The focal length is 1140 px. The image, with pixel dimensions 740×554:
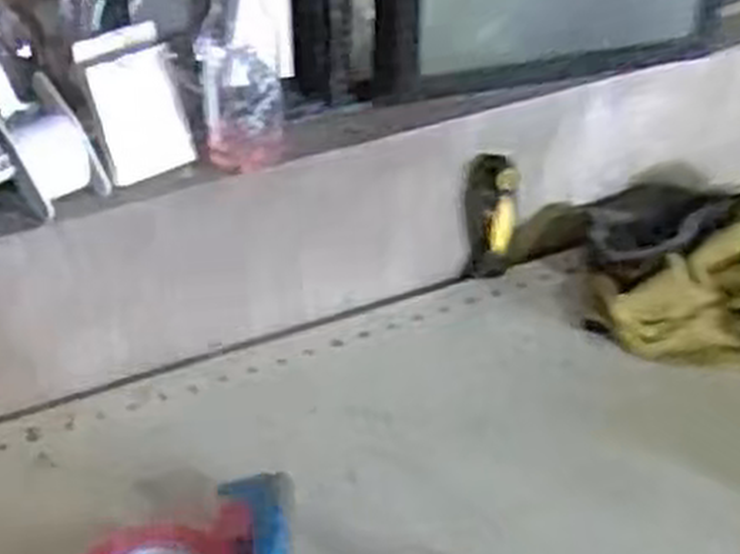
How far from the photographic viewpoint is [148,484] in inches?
31.55

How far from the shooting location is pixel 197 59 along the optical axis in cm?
81.8

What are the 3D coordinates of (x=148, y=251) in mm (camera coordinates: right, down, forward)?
(-167, -19, 852)

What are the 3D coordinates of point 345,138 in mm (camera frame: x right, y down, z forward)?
(-19, -109, 894)

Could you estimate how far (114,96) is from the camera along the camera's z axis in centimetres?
81.0

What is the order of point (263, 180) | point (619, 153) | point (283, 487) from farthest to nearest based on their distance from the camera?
point (619, 153) → point (263, 180) → point (283, 487)

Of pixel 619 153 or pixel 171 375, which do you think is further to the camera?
pixel 619 153

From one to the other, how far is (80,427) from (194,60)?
291mm

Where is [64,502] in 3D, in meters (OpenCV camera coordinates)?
(-0.214, 0.158, 0.788)

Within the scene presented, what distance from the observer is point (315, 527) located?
803mm

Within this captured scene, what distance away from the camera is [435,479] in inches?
33.45

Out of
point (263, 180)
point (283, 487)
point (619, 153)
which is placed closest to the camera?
point (283, 487)

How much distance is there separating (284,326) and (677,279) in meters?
0.325

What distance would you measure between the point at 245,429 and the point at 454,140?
0.285 meters

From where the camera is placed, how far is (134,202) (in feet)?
2.716

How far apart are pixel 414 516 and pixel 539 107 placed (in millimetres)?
352

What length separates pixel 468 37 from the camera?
2.848 feet

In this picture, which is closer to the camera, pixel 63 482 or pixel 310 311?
pixel 63 482

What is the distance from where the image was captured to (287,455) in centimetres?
84.2

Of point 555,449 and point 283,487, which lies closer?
point 283,487

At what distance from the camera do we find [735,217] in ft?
3.200

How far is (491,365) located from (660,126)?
0.900 feet

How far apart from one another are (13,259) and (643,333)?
0.497m
